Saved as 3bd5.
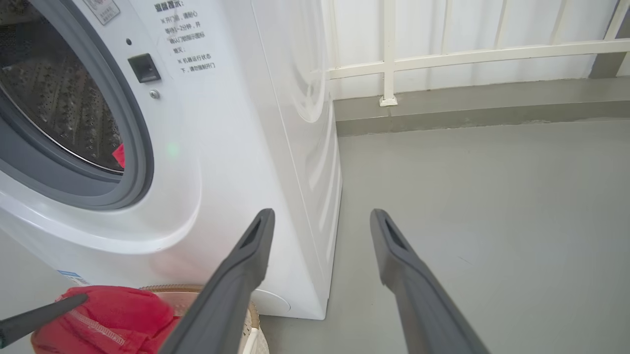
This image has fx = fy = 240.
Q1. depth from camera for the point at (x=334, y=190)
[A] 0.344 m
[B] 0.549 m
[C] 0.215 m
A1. [B] 0.549 m

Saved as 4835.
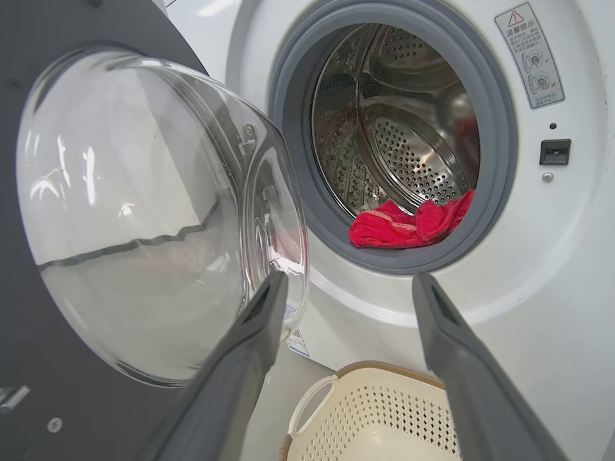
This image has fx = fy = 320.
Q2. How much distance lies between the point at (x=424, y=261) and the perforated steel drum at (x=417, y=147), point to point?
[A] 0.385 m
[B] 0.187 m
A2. [A] 0.385 m

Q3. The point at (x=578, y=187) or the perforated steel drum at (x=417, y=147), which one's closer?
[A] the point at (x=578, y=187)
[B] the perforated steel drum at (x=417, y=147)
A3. [A] the point at (x=578, y=187)

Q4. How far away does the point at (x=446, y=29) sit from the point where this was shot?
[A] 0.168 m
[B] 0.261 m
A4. [B] 0.261 m

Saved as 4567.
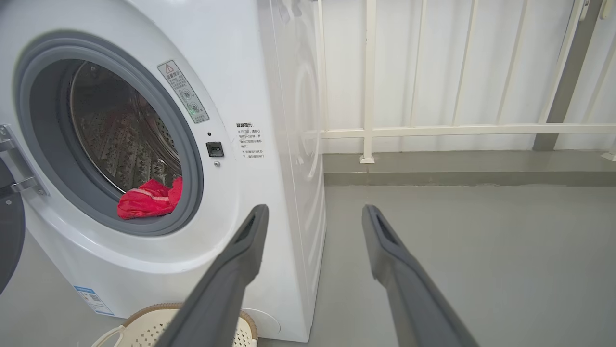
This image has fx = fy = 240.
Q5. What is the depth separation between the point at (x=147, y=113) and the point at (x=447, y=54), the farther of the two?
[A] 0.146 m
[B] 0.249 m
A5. [B] 0.249 m

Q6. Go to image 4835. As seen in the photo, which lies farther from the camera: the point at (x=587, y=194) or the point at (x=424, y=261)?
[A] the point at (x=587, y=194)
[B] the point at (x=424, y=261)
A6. [B] the point at (x=424, y=261)

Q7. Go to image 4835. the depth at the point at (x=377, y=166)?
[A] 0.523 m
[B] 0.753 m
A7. [B] 0.753 m

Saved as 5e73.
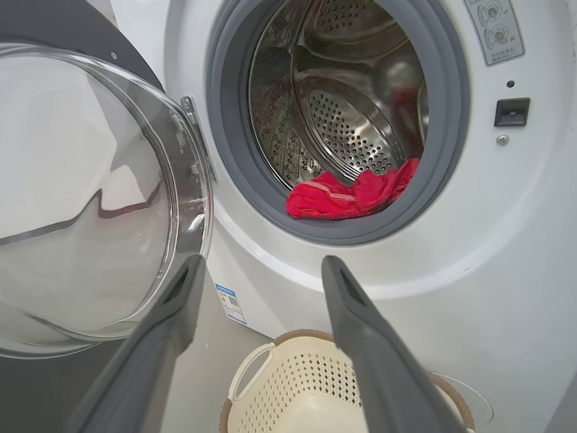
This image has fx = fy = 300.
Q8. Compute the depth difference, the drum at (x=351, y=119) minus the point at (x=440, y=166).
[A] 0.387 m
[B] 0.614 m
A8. [A] 0.387 m

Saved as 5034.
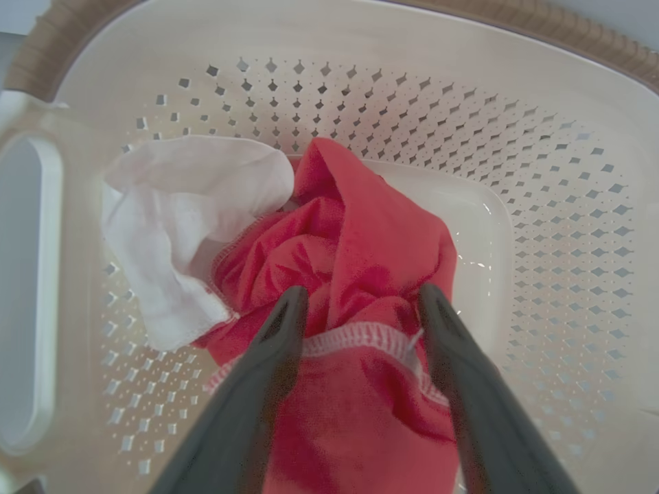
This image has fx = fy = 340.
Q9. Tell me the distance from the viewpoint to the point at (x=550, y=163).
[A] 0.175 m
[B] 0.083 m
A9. [A] 0.175 m

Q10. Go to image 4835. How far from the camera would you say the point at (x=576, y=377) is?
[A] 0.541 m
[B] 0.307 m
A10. [B] 0.307 m

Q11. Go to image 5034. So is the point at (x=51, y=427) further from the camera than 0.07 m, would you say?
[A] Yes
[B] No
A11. [A] Yes

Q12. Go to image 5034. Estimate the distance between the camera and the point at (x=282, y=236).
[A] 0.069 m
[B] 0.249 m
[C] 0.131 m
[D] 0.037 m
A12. [C] 0.131 m

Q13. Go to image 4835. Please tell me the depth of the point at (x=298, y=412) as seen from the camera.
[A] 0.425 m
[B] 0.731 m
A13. [A] 0.425 m

